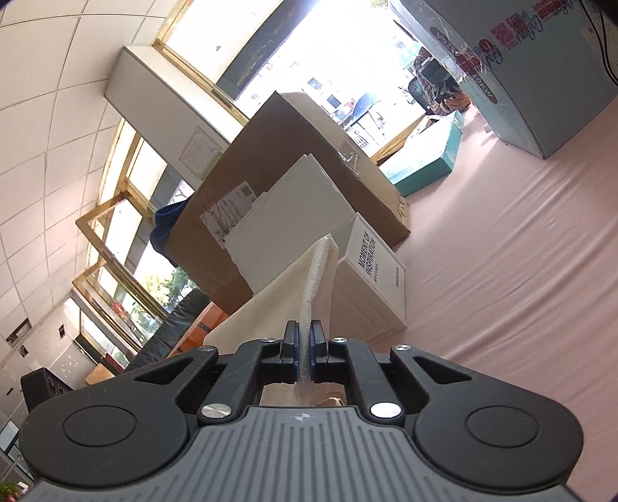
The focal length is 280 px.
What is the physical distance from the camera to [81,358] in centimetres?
528.7

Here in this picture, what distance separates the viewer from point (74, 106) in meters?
1.526

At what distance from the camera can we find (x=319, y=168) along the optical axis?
1.153 feet

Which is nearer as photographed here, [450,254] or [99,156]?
[450,254]

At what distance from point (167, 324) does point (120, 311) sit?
247.5 centimetres

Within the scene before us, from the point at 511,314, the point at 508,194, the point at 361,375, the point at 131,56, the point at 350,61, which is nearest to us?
the point at 361,375

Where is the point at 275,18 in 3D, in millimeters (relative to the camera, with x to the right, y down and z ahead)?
(-303, -3014, 2693)

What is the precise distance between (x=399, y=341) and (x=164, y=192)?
3950 mm

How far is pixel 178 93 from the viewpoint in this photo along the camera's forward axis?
163.5 centimetres

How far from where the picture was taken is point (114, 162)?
2655mm

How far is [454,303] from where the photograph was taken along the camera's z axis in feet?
0.764

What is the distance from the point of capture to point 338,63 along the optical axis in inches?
121.13

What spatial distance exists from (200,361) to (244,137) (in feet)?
1.292

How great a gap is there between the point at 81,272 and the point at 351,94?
16.211 ft

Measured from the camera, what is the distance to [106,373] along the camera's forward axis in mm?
5496

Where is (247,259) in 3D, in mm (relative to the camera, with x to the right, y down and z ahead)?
(-82, 1, 448)

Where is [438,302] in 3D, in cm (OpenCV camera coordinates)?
(13.4, 4.3, 25.2)

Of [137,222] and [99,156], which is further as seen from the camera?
[137,222]

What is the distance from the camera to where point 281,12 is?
2623 mm

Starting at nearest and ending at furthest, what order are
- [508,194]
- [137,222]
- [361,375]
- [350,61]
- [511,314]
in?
[361,375]
[511,314]
[508,194]
[350,61]
[137,222]

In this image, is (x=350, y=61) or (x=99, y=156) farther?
(x=350, y=61)

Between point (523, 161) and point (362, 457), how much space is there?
0.404 metres

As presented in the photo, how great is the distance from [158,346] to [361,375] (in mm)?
2226
